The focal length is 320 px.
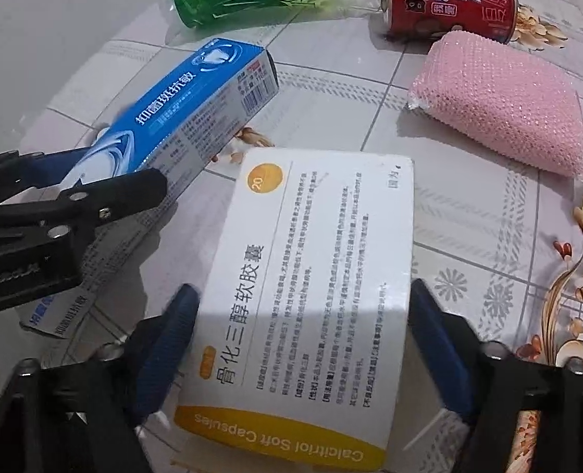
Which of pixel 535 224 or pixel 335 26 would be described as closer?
pixel 535 224

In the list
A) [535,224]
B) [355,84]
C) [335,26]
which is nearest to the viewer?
[535,224]

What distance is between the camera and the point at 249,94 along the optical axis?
0.168m

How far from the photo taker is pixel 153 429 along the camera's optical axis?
12.0 centimetres

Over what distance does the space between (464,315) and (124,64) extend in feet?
1.026

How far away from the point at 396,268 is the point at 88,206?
11.2 centimetres

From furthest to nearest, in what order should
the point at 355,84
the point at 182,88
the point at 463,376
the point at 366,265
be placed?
the point at 355,84
the point at 182,88
the point at 366,265
the point at 463,376

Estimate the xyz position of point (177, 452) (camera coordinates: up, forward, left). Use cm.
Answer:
(-9.9, 11.4, 5.1)

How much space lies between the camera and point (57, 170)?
0.147m

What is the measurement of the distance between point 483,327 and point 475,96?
0.349 ft

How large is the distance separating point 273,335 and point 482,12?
0.216 meters

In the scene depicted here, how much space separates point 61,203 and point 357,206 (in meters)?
0.108

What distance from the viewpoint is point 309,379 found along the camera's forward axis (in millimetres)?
92

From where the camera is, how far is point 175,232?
159 mm

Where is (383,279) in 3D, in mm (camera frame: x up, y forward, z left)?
(-14, 100, -30)

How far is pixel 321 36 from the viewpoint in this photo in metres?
0.206

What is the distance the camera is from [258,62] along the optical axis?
158mm

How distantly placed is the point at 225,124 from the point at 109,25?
261mm

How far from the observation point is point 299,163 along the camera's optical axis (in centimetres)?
12.3

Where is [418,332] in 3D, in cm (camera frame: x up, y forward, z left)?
(-3.2, 9.6, -4.1)

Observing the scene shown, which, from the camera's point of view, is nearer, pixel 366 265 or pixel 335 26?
pixel 366 265

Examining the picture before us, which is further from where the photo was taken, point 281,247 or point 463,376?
point 281,247

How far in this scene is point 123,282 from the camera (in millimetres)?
152
